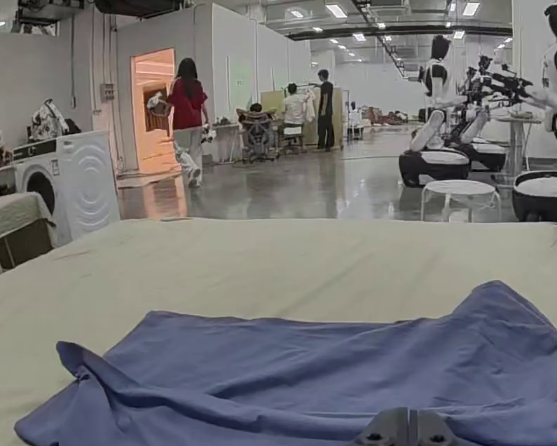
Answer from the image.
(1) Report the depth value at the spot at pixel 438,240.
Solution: roughly 88.6 centimeters
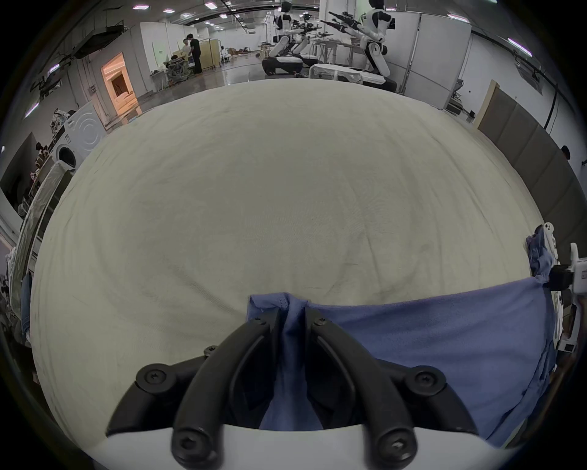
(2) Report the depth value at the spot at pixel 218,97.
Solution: roughly 31.5 centimeters
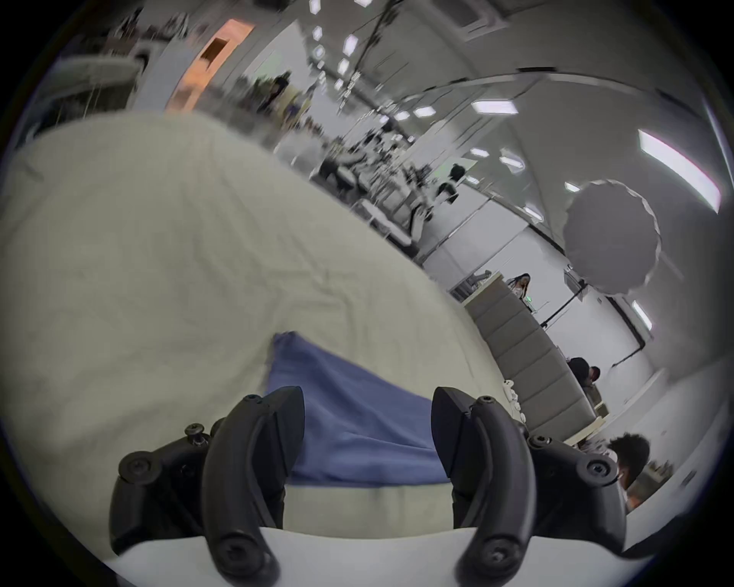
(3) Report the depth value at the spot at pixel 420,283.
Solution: roughly 95.6 centimeters
